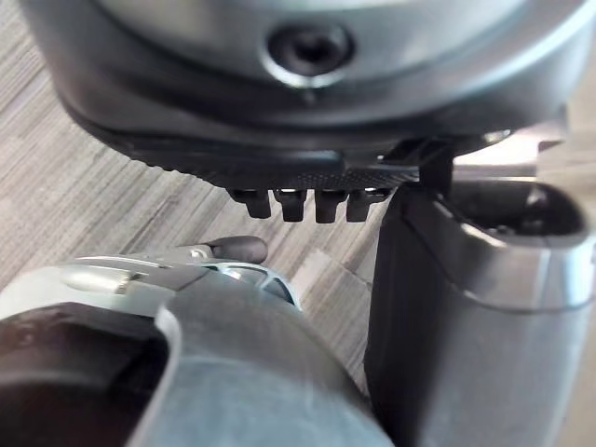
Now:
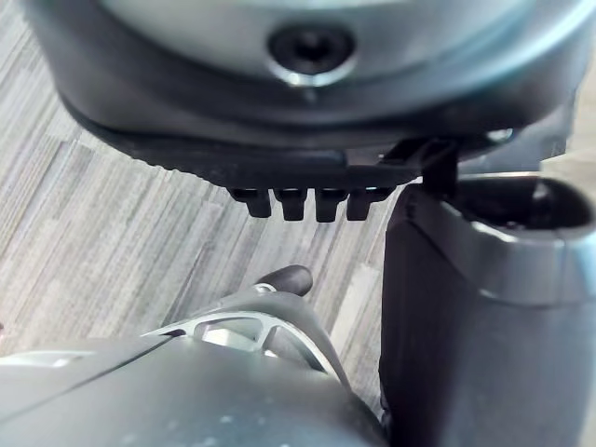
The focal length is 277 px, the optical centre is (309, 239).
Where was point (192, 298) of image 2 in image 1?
[145, 245]
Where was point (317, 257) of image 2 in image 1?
[276, 234]
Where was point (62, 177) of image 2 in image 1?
[38, 98]
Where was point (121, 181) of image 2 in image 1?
hidden
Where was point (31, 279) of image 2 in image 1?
out of view
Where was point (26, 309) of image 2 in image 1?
out of view
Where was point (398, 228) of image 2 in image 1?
on the gripper
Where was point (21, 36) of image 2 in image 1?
out of view
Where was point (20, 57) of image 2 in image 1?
out of view
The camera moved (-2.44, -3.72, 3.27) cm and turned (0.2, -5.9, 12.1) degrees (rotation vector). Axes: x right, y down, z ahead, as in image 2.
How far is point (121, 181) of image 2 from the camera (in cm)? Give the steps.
In image 1: hidden, so can't triangulate
Depth ~ 52.2 cm
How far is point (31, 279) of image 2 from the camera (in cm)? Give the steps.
In image 1: out of view, so can't triangulate
Depth ~ 51.5 cm
